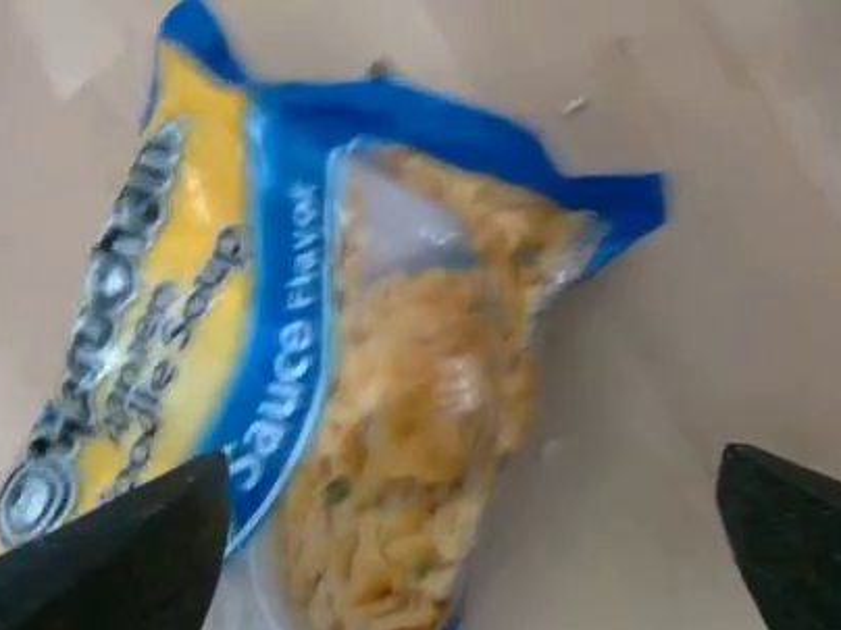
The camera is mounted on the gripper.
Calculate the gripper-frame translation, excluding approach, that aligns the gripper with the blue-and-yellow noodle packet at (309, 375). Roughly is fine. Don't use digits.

left by twenty-eight millimetres; up by fourteen millimetres

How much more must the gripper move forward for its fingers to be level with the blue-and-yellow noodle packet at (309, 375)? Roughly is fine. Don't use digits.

fifteen millimetres

